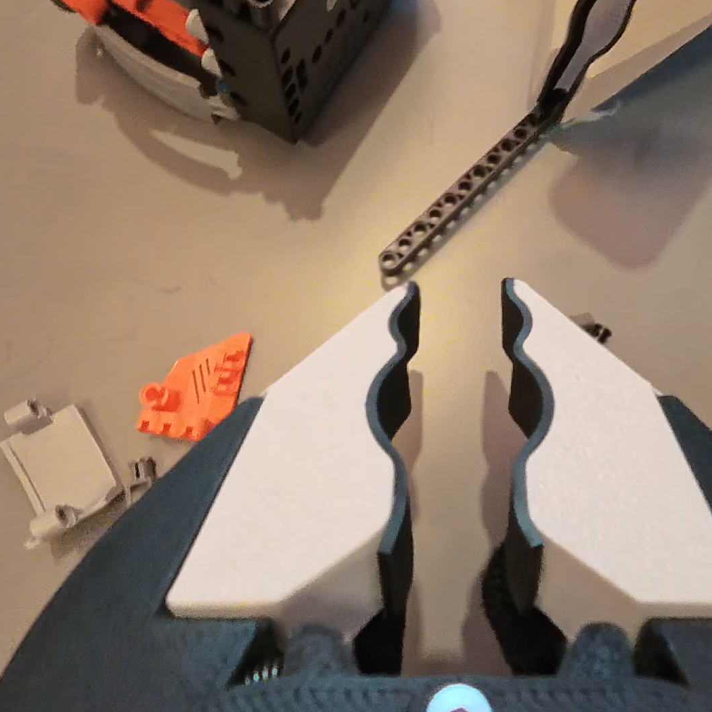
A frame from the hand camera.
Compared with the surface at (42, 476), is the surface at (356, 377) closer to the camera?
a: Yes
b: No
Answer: a
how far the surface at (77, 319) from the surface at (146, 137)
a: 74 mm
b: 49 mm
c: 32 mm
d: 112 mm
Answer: a
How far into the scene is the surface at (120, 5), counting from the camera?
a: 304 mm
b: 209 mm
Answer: b
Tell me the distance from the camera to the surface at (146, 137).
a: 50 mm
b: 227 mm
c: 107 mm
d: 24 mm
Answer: b
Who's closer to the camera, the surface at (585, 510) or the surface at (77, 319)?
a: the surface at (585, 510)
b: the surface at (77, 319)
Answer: a
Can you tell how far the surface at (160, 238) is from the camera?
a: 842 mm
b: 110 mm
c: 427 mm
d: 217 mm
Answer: d
